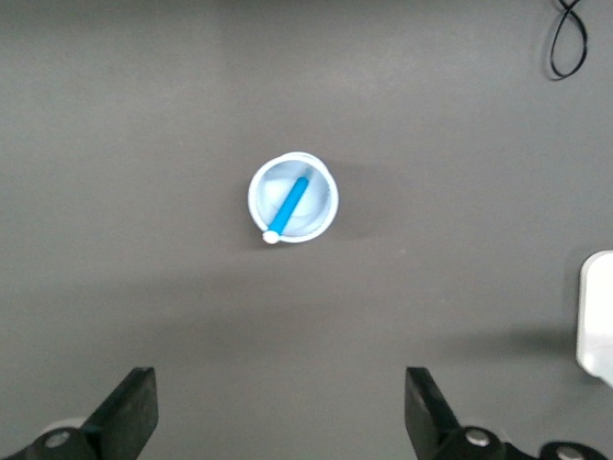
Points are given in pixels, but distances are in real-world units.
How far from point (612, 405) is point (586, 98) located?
41.8 centimetres

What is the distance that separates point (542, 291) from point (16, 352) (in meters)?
0.725

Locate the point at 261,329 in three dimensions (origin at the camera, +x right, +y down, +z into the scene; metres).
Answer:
(-0.061, 0.135, 0.573)

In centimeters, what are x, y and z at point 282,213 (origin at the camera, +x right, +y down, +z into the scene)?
(-2.6, -1.7, 45.4)

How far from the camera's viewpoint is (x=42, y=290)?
0.568 m

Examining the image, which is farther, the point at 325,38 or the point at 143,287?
the point at 143,287

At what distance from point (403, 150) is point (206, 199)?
252 mm

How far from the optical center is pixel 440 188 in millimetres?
530

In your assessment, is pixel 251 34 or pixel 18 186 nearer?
pixel 251 34

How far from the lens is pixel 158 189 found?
0.537 meters

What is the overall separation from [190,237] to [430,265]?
0.313 meters

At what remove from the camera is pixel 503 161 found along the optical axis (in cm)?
52.2

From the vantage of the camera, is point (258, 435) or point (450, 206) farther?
point (258, 435)

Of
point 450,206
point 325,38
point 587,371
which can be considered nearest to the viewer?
point 325,38

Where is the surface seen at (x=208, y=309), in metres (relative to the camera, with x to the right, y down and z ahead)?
(-0.131, 0.106, 0.569)

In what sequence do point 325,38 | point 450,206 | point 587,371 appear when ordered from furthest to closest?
point 587,371, point 450,206, point 325,38

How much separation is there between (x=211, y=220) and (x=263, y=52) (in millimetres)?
214

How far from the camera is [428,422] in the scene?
11.8 cm

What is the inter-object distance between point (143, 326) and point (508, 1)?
0.608 meters

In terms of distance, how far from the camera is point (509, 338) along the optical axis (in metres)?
0.570

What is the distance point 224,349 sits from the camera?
1.904ft

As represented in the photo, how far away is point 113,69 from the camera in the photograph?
0.508m

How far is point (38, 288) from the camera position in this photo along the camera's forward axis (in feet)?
1.860
